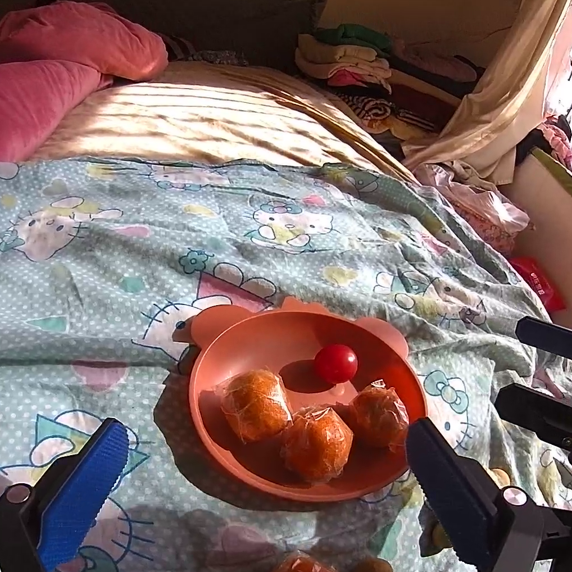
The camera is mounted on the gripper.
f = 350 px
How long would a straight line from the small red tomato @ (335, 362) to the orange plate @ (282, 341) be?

~4.1 cm

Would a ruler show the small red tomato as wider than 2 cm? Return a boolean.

true

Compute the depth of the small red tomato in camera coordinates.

~23.2 cm

